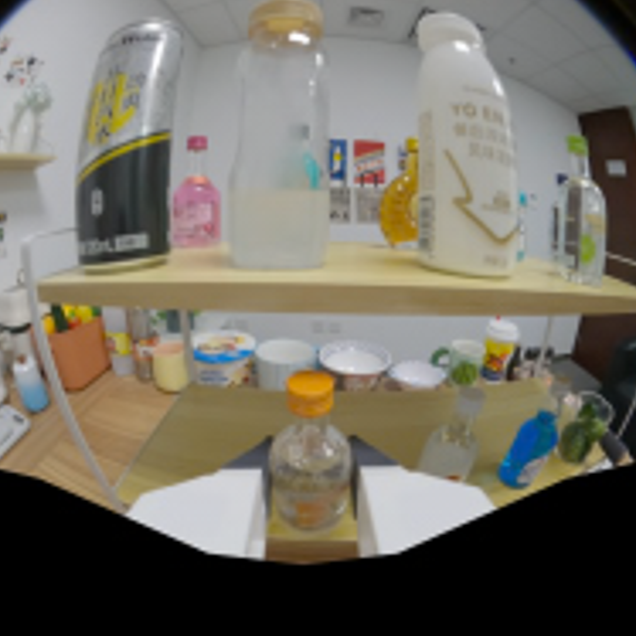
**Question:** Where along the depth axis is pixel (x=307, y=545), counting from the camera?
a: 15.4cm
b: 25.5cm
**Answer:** a

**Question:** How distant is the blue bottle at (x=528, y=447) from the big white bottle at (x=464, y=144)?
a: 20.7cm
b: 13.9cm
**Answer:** a

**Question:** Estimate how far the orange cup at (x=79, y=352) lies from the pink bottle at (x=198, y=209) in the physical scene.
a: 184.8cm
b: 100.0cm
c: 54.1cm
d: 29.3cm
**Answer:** c

